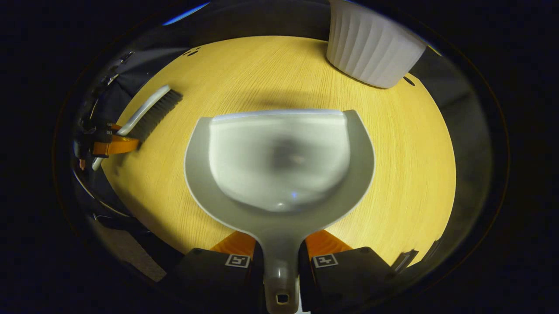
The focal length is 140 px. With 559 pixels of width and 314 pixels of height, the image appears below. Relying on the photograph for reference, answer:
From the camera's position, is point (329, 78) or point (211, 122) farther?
point (329, 78)

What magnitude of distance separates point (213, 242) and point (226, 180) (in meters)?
0.111

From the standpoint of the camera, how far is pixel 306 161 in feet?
0.544

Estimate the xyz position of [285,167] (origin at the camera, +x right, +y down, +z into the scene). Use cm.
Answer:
(0.6, 0.9, 16.6)

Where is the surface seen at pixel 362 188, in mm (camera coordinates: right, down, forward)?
(80, 31, 117)

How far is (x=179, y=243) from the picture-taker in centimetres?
14.8

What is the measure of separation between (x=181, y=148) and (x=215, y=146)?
8.4 centimetres

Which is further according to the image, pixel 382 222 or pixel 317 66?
pixel 317 66

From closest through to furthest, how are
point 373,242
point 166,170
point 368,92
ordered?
point 373,242, point 166,170, point 368,92

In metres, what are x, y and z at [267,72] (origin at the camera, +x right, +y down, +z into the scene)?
(-0.027, -0.210, 0.239)

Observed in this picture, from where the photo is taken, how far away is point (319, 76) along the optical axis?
0.763ft

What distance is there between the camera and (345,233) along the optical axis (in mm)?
151

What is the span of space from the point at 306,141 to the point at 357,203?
102 millimetres

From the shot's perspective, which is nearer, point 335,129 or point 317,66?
point 335,129

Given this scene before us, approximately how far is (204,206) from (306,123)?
0.527 ft

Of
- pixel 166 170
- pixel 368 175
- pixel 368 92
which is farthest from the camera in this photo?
pixel 368 92

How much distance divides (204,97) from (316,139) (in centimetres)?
23.9

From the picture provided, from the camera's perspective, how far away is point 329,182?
0.156m

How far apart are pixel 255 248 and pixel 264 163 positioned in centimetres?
11.0

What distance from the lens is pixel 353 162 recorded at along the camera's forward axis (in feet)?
0.495

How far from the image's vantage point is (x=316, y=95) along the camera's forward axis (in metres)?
0.217

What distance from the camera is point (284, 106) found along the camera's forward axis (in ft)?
0.690

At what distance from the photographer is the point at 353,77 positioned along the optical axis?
0.230 meters
